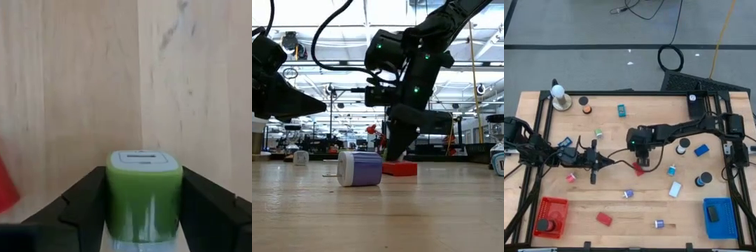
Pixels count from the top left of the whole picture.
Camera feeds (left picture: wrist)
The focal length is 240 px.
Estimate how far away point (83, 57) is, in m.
0.115
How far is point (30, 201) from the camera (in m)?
0.111
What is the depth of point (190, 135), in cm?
11.9
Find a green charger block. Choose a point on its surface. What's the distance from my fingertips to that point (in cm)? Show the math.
Where the fingertips would meet: at (138, 175), depth: about 10.9 cm
Green charger block: at (142, 194), depth: about 8.4 cm
Ahead = object depth - fingertip depth = 8.4 - 10.9 = -2.5 cm
Right of the fingertips: about -0.1 cm
Down from the fingertips: about 0.2 cm
Straight-line distance = sqrt(ahead^2 + right^2 + down^2) = sqrt((-2.5)^2 + (-0.1)^2 + 0.2^2) = 2.5 cm
